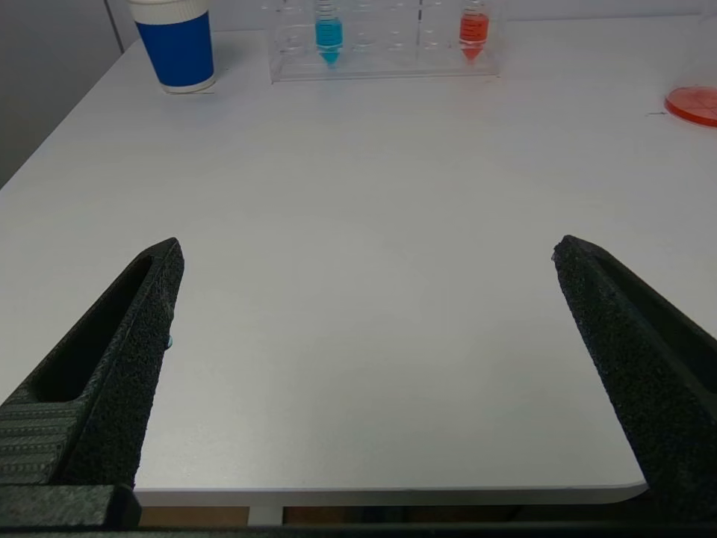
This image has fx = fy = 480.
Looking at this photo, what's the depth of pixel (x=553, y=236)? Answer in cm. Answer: 31.9 cm
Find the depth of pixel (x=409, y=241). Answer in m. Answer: 0.317 m
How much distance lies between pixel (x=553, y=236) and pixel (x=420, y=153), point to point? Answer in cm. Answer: 12.9 cm
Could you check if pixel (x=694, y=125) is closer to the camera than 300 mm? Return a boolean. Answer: false
